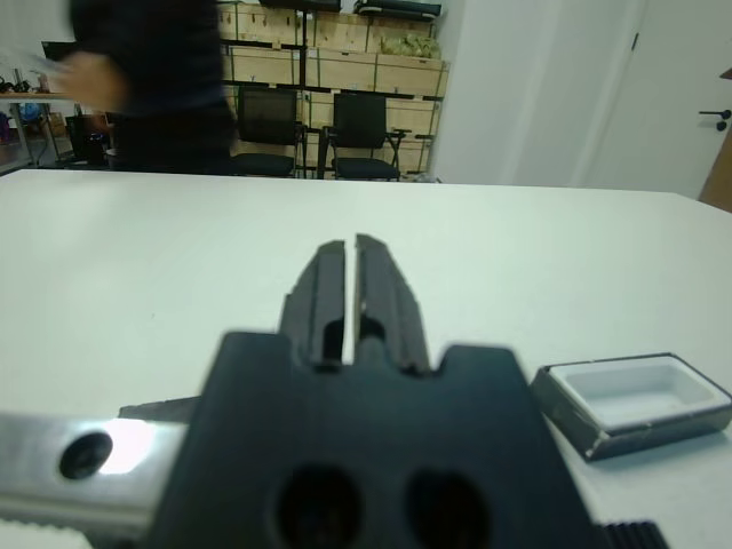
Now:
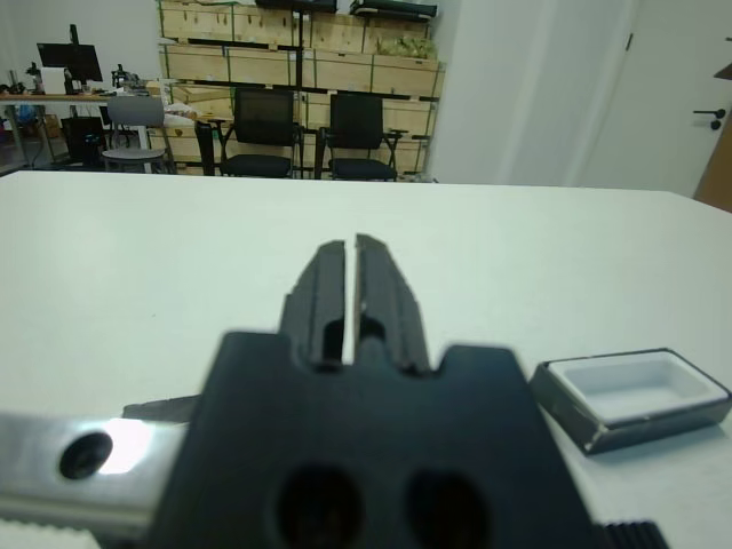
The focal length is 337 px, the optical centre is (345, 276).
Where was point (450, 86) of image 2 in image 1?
[453, 85]
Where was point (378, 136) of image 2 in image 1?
[381, 136]
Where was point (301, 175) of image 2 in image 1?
[304, 174]
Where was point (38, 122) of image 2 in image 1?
[42, 121]
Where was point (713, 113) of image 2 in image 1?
[718, 114]
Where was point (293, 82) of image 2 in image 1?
[296, 82]
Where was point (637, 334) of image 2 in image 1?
[640, 338]
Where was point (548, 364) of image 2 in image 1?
[549, 368]
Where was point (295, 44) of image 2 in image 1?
[299, 43]
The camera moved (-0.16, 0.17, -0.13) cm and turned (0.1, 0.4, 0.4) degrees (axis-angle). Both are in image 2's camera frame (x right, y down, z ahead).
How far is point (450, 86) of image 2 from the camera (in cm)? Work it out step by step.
Match in image 1: (453, 85)
Lens distortion: small
Without the rotation = (453, 85) rotated by (-0.1, -0.4, -0.4) degrees = (449, 85)
Shift in x = 449 − 450 = -1 px, too small to triangulate
Depth by eye ≈ 233.8 cm
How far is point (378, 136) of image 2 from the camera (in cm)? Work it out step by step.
Match in image 1: (381, 136)
Lens distortion: small
Without the rotation = (381, 136) rotated by (-0.1, -0.4, -0.4) degrees = (378, 137)
Shift in y = 137 − 136 = 1 px, too small to triangulate
Depth by eye ≈ 231.5 cm
